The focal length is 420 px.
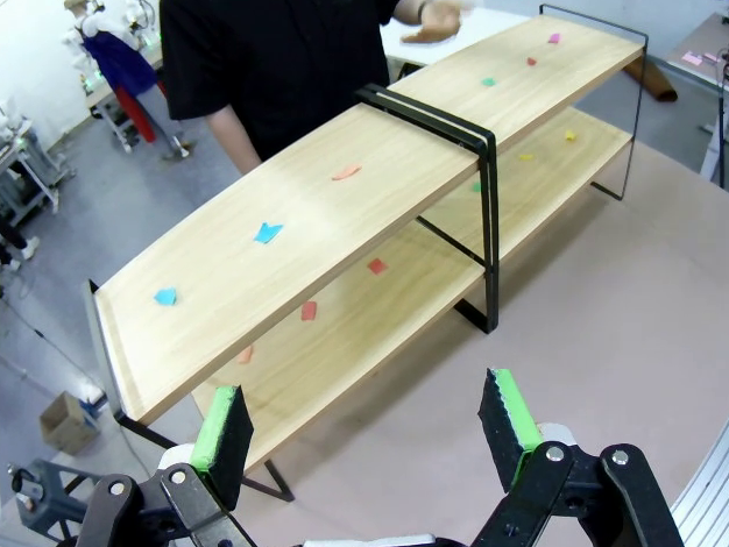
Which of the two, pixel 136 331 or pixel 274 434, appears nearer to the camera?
pixel 136 331

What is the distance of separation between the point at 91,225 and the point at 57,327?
1022 millimetres

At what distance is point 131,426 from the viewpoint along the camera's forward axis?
301 millimetres

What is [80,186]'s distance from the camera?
11.568 ft

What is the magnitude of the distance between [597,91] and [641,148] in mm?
2125

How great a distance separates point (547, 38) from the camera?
52.3 centimetres

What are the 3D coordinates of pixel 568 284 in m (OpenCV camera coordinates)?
(0.345, 0.017, 0.656)

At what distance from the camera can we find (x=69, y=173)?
3.825 meters

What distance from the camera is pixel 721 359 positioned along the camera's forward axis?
49.3 centimetres

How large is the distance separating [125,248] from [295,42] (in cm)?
245.8

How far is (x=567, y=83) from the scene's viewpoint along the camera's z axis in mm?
436

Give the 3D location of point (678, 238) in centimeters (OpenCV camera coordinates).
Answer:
(59.7, -7.1, 64.5)

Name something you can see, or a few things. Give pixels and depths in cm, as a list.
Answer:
- shelves [339,218]: 37.8 cm

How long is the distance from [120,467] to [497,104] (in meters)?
1.970

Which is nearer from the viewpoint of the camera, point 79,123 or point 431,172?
point 431,172

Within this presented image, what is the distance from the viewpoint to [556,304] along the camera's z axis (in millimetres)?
641

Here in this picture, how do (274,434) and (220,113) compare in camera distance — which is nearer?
(274,434)

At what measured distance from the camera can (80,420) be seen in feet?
5.147
